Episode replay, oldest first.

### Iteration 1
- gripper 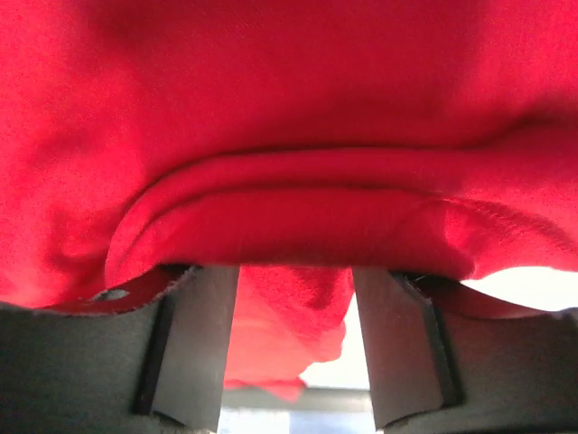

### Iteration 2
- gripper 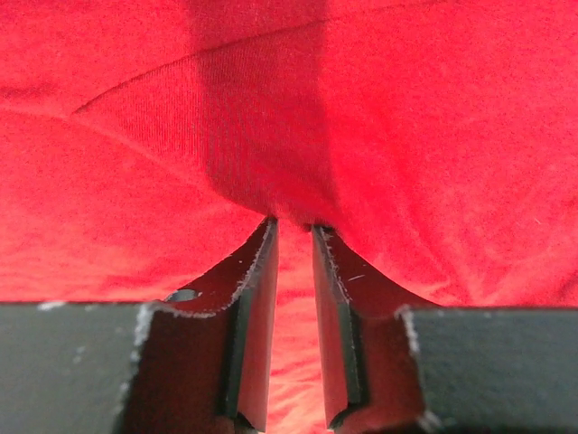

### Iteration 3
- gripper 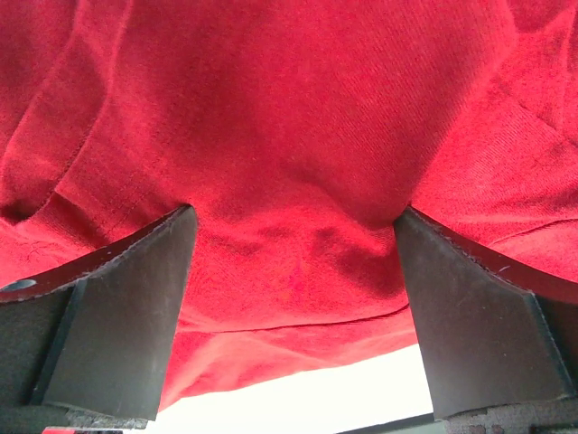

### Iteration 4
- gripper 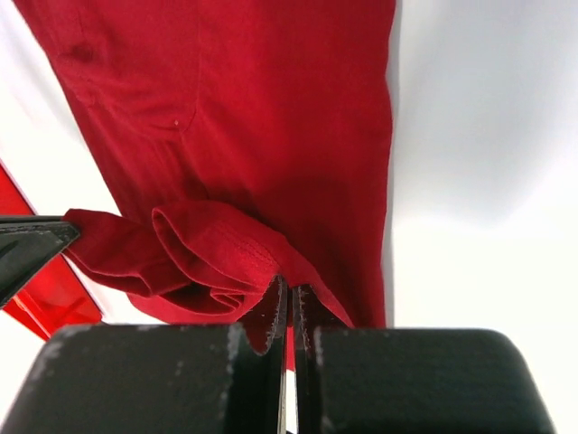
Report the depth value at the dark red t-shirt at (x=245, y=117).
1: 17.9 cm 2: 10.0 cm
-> 1
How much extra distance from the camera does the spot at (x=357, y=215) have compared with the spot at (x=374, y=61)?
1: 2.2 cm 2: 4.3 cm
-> 2
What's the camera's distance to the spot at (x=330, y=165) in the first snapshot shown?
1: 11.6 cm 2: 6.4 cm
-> 1
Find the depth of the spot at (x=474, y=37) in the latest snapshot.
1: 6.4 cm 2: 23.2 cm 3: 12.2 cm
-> 3
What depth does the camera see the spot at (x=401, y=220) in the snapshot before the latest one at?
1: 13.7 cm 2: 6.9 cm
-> 1
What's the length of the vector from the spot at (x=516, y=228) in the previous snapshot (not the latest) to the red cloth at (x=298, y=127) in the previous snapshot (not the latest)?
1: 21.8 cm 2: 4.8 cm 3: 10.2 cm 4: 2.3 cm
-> 3
